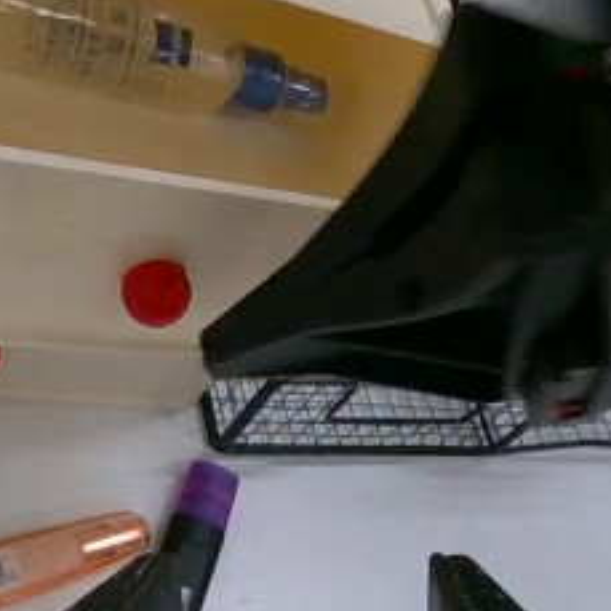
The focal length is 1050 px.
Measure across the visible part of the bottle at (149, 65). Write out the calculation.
Real span: about 3.2 cm
Endpoints: (141, 101), (164, 5)
Span in the image = sqrt((164 - 141)^2 + (101 - 5)^2) = 99 px
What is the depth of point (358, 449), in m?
0.57
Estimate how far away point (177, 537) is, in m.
0.47
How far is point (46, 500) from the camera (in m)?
0.46
